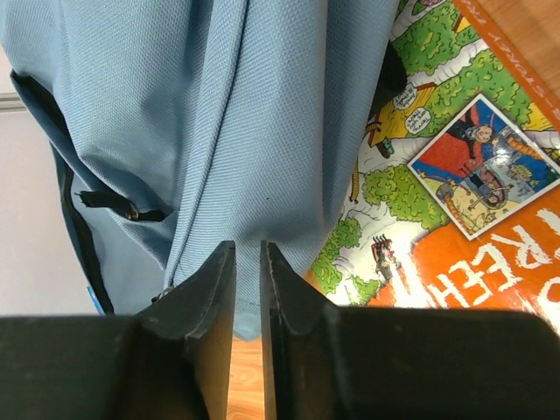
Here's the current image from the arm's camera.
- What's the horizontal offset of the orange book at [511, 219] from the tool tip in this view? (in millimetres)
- About 97 mm to the right.
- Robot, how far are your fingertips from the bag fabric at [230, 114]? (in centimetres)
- About 5.5 cm from the bag fabric at [230, 114].
